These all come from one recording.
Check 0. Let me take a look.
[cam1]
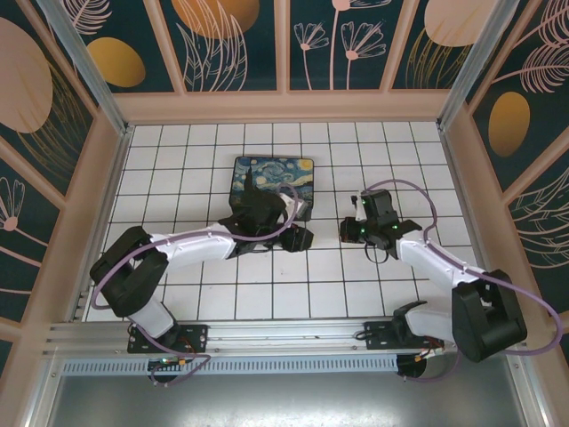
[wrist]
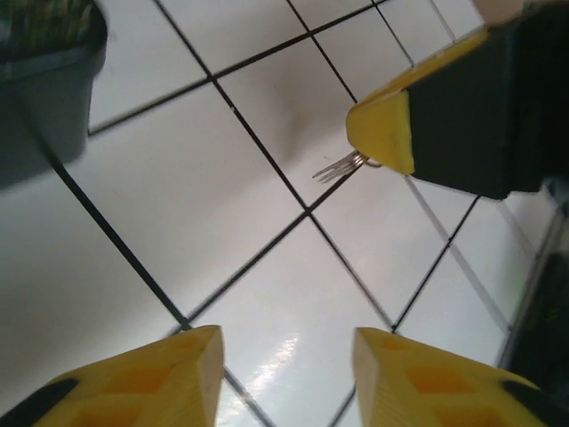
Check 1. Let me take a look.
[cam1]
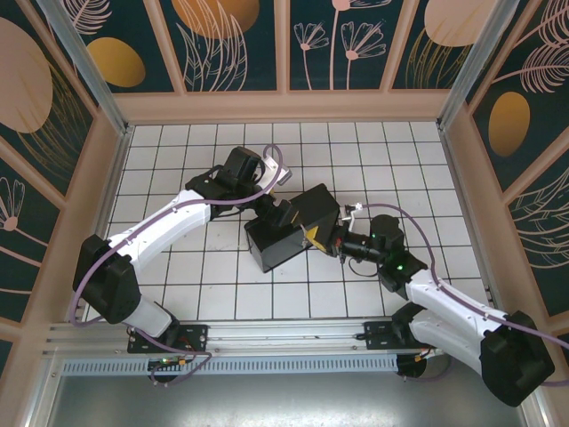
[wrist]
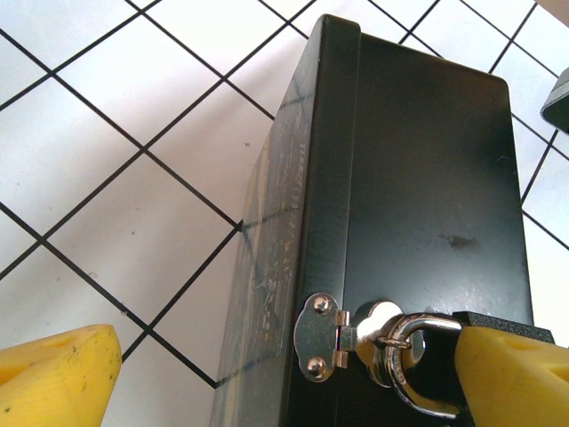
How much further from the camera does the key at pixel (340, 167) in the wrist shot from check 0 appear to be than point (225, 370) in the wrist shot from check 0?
0.071 metres.
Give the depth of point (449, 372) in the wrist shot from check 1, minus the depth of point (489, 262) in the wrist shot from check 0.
-0.217 metres.
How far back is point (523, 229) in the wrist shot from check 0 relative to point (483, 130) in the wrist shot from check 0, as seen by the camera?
0.237 metres.
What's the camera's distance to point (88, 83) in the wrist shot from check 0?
0.106 metres.
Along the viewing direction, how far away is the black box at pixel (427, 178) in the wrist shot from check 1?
0.123 metres.
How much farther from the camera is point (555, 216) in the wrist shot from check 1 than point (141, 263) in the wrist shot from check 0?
0.194 metres.
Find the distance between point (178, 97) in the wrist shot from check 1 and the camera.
0.306 metres.
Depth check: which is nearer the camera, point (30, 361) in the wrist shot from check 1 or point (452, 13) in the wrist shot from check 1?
Point (30, 361) in the wrist shot from check 1.
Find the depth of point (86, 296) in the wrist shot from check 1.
0.246 metres.
